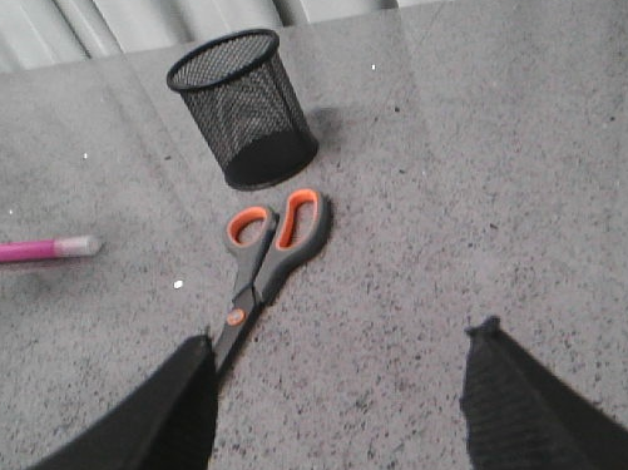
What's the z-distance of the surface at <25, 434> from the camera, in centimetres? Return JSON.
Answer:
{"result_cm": 37}
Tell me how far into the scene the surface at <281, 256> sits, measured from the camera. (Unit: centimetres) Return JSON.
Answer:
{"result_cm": 40}
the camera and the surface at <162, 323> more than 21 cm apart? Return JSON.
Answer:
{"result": true}
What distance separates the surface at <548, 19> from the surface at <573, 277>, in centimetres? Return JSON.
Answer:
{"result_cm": 31}
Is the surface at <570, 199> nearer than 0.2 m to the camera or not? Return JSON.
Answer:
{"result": false}
